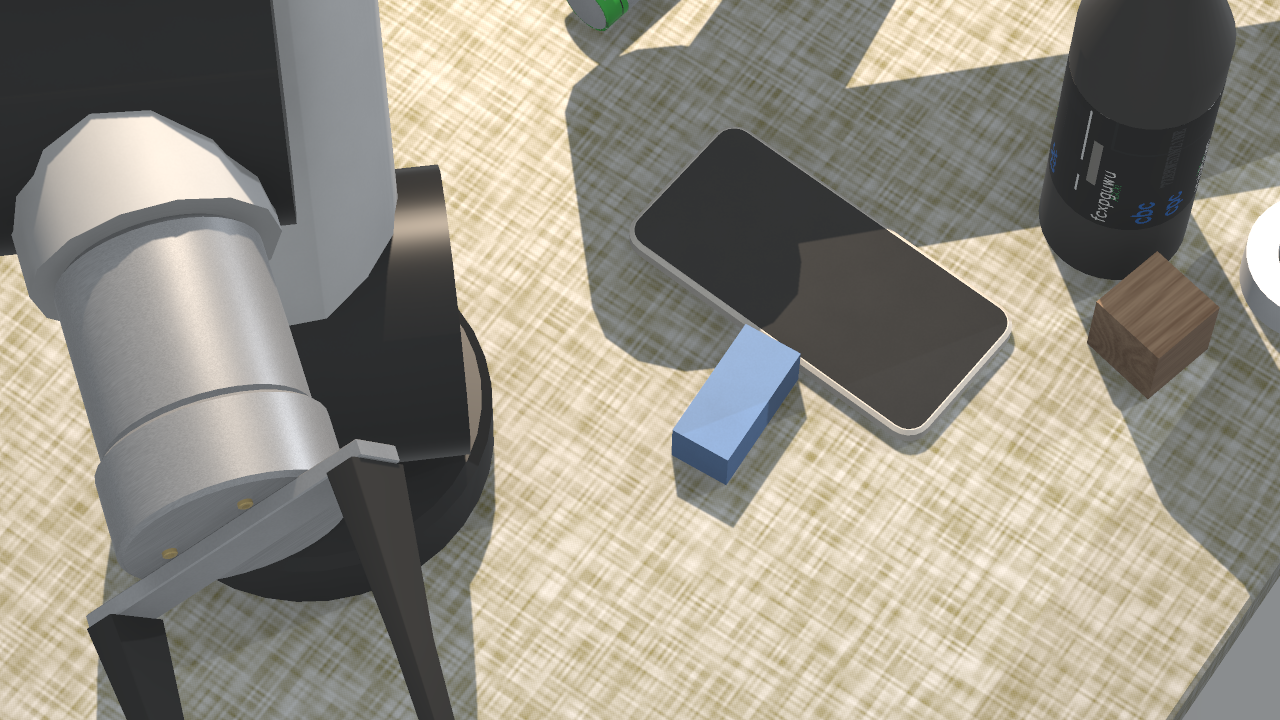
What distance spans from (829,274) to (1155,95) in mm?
173

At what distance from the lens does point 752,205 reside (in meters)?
1.578

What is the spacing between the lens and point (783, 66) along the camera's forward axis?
1619 millimetres

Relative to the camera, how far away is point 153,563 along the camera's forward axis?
1.224m

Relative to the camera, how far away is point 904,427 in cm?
153.1

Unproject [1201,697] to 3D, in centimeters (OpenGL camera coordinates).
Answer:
(34.7, -20.8, -242.1)

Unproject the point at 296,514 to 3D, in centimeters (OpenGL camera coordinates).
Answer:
(-10.6, -4.8, -120.9)

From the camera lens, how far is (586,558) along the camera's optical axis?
4.960 ft

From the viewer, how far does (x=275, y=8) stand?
131.3cm

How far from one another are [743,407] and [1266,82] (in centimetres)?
27.4

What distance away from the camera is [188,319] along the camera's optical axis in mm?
1213

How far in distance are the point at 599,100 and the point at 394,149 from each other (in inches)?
3.42

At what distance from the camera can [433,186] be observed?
1.427 m

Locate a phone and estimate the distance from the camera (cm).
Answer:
(821, 282), 156.1 cm

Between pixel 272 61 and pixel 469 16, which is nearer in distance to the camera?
pixel 272 61

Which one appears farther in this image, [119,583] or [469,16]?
[469,16]

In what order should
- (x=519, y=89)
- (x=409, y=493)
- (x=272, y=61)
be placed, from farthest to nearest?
(x=519, y=89) > (x=409, y=493) > (x=272, y=61)

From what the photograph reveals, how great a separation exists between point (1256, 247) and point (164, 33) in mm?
514
